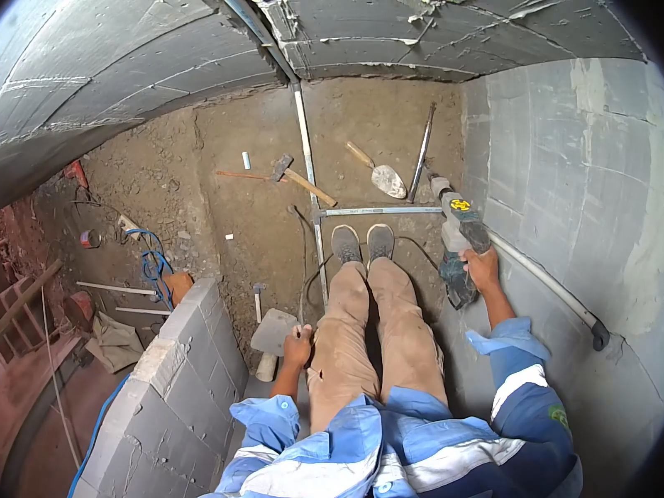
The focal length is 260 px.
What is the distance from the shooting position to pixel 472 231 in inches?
20.46

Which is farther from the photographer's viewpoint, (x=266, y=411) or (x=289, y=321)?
(x=289, y=321)

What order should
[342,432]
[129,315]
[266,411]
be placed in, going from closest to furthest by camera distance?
1. [342,432]
2. [266,411]
3. [129,315]

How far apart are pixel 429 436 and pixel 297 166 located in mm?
936

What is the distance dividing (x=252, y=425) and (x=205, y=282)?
2.561ft

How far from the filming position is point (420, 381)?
526mm

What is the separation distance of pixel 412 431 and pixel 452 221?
505 millimetres

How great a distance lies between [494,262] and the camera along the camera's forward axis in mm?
481

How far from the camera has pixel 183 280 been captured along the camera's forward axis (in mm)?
949

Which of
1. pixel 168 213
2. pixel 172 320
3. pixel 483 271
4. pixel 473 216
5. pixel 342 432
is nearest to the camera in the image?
pixel 342 432

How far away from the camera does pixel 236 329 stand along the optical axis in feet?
4.023

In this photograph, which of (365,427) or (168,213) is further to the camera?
(168,213)

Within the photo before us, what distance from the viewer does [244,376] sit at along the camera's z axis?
127.0 centimetres

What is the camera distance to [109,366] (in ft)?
3.423

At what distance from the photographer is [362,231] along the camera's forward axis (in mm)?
1063

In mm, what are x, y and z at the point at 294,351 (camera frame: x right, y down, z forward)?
(-88, 246, 573)

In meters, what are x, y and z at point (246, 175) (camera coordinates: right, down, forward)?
(-0.334, -0.293, 0.944)

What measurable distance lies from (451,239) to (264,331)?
3.209ft

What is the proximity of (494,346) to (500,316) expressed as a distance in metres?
0.092

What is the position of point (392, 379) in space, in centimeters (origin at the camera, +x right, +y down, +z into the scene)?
(15.9, 33.1, 57.6)

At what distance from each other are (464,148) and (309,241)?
29.22 inches

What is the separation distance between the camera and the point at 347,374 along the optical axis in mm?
581

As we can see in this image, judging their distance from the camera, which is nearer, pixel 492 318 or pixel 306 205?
pixel 492 318
